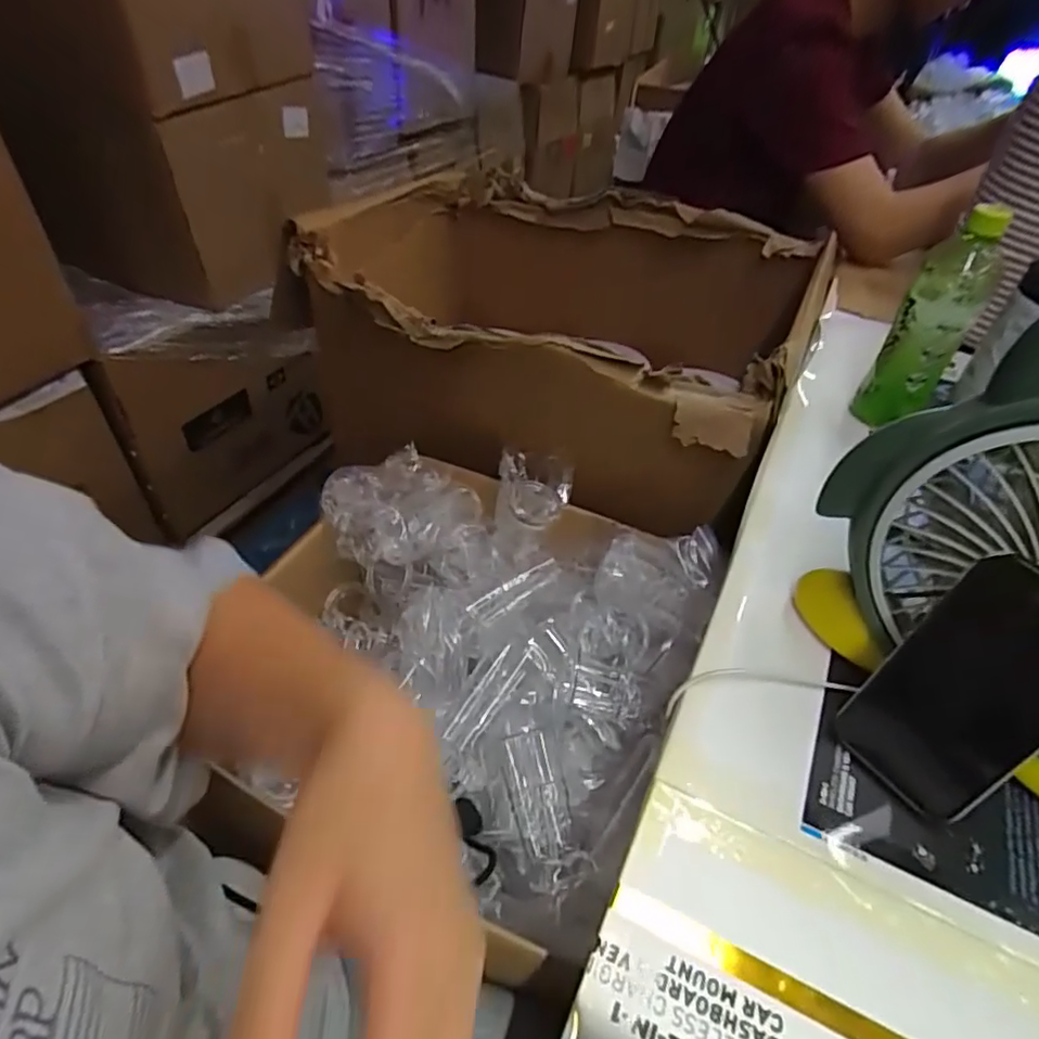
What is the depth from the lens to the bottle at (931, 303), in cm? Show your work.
Edges: (996, 204), (875, 429)
Real span parallel to the image plane ≈ 23.7 cm
Span in pixels = √((996 - 875)² + (429 - 204)²) = 255 px
Focal length ≈ 640 px
Distance = focal length × real span / span in pixels = 640 × 23.7 / 255 = 59.5 cm
